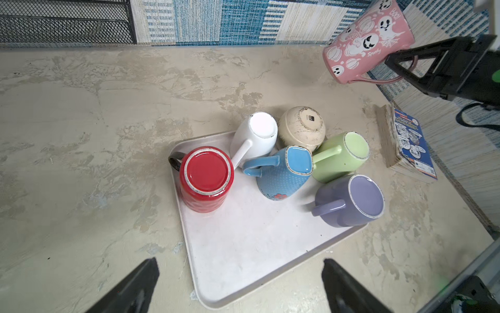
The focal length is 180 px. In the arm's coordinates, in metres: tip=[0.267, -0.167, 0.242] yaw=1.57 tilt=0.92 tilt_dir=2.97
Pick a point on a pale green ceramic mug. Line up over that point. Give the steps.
Pale green ceramic mug: at (342, 152)
Going straight down, the gripper lands at: (212, 243)
Offset right in the image ≈ 0.222 m
Offset up in the image ≈ 0.139 m
Image right, in the arm's axes = (cos(yaw), sin(yaw)) = (cos(1.57), sin(1.57)) = (0.001, 1.000)
Image up, in the arm's axes = (-sin(yaw), cos(yaw)) = (-1.000, 0.001)
Move = offset right × image right + offset up × image up = 0.222 × (0.001, 1.000) + 0.139 × (-1.000, 0.001) = (-0.139, 0.222) m
Target = tip + move = (0.267, -0.167) + (-0.139, 0.222) = (0.128, 0.055) m
Length of the move = √((-0.139)² + 0.222²) = 0.262 m
Lined up already (within 0.02 m)? 0.262 ≥ 0.02, so no
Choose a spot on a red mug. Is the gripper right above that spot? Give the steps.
Red mug: at (205, 170)
Going straight down, the gripper lands at: (212, 243)
Offset right in the image ≈ -0.021 m
Offset up in the image ≈ 0.090 m
Image right, in the arm's axes = (cos(yaw), sin(yaw)) = (cos(1.57), sin(1.57)) = (0.001, 1.000)
Image up, in the arm's axes = (-sin(yaw), cos(yaw)) = (-1.000, 0.001)
Move = offset right × image right + offset up × image up = -0.021 × (0.001, 1.000) + 0.090 × (-1.000, 0.001) = (-0.090, -0.021) m
Target = tip + move = (0.267, -0.167) + (-0.090, -0.021) = (0.177, -0.188) m
Length of the move = √((-0.090)² + (-0.021)²) = 0.092 m
Lined up (within 0.02 m)? 0.092 ≥ 0.02, so no
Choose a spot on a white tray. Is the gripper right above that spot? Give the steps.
White tray: at (247, 241)
Going straight down, the gripper lands at: (212, 243)
Offset right in the image ≈ 0.061 m
Offset up in the image ≈ 0.001 m
Image right, in the arm's axes = (cos(yaw), sin(yaw)) = (cos(1.57), sin(1.57)) = (0.001, 1.000)
Image up, in the arm's axes = (-sin(yaw), cos(yaw)) = (-1.000, 0.001)
Move = offset right × image right + offset up × image up = 0.061 × (0.001, 1.000) + 0.001 × (-1.000, 0.001) = (-0.001, 0.061) m
Target = tip + move = (0.267, -0.167) + (-0.001, 0.061) = (0.266, -0.106) m
Length of the move = √((-0.001)² + 0.061²) = 0.061 m
Lined up (within 0.02 m)? 0.061 ≥ 0.02, so no
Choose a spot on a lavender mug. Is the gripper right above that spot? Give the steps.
Lavender mug: at (349, 199)
Going straight down, the gripper lands at: (212, 243)
Offset right in the image ≈ 0.215 m
Offset up in the image ≈ 0.060 m
Image right, in the arm's axes = (cos(yaw), sin(yaw)) = (cos(1.57), sin(1.57)) = (0.001, 1.000)
Image up, in the arm's axes = (-sin(yaw), cos(yaw)) = (-1.000, 0.001)
Move = offset right × image right + offset up × image up = 0.215 × (0.001, 1.000) + 0.060 × (-1.000, 0.001) = (-0.060, 0.215) m
Target = tip + move = (0.267, -0.167) + (-0.060, 0.215) = (0.207, 0.048) m
Length of the move = √((-0.060)² + 0.215²) = 0.223 m
Lined up (within 0.02 m)? 0.223 ≥ 0.02, so no
